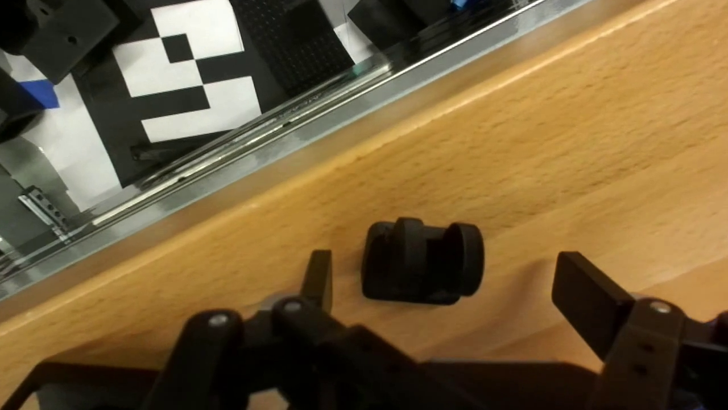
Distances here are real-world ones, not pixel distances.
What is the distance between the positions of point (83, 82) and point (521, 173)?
0.36 m

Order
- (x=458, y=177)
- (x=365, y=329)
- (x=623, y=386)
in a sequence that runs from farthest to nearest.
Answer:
1. (x=458, y=177)
2. (x=365, y=329)
3. (x=623, y=386)

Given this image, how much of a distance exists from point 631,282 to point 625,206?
39mm

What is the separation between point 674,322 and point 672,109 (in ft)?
0.27

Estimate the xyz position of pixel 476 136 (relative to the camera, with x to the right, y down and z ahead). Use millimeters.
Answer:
(40, -25, 149)

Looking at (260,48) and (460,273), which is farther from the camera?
(260,48)

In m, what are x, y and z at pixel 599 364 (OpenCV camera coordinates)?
(0.113, 0.076, 0.202)

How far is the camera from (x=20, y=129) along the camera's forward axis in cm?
34.9

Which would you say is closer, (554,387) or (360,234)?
(554,387)

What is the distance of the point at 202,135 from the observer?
36.9 cm

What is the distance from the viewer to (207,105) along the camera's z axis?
14.09 inches

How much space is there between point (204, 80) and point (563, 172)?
0.980ft

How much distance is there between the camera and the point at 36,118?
35.7 centimetres

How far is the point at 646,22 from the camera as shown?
0.14 metres

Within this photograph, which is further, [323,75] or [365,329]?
[323,75]

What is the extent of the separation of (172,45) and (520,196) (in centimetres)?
30.5

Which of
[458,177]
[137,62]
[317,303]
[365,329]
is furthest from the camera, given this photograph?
[137,62]

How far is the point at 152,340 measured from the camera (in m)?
0.18

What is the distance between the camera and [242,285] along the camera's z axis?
167mm

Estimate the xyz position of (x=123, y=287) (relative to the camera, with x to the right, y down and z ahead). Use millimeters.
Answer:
(-95, 31, 163)

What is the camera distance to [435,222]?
6.38 inches

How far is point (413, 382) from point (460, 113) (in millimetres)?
96

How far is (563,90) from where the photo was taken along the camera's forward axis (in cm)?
14.5
